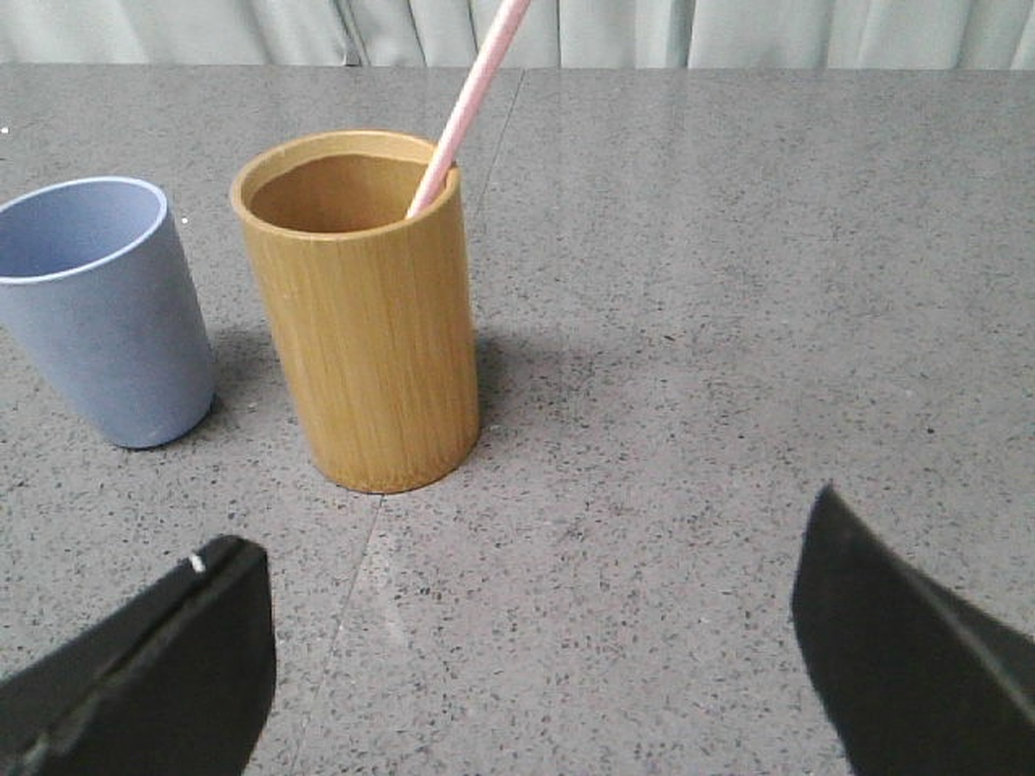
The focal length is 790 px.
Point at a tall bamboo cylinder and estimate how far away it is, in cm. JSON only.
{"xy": [369, 316], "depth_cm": 28.3}
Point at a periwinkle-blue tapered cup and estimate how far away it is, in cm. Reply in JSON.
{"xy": [102, 309], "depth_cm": 31.0}
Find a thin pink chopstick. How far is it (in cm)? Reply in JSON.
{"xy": [471, 105], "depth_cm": 28.5}
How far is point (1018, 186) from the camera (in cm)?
51.4
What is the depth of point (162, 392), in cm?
35.2
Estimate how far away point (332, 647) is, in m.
0.29
